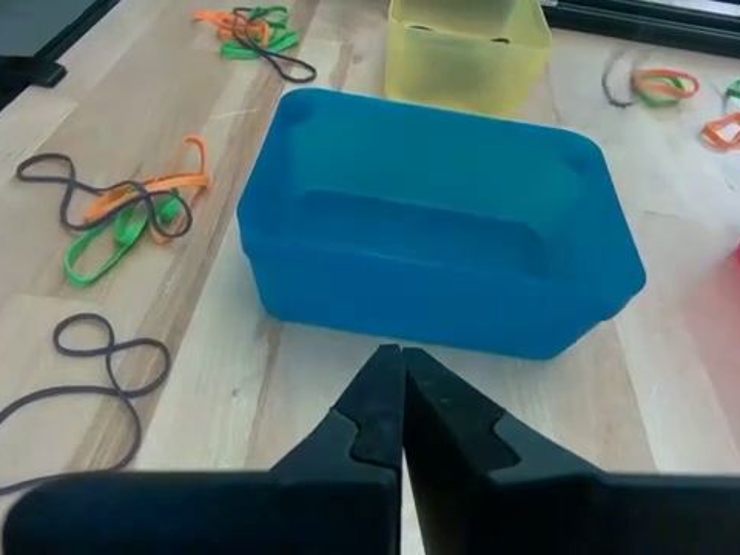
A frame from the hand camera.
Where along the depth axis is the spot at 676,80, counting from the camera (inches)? 20.0in.
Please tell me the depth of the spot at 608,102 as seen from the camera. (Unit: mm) 473mm.
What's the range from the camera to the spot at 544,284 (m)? 0.217m.
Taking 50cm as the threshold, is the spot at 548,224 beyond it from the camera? Nope.
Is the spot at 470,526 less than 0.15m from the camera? Yep.
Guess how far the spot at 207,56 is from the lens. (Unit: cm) 43.0cm.
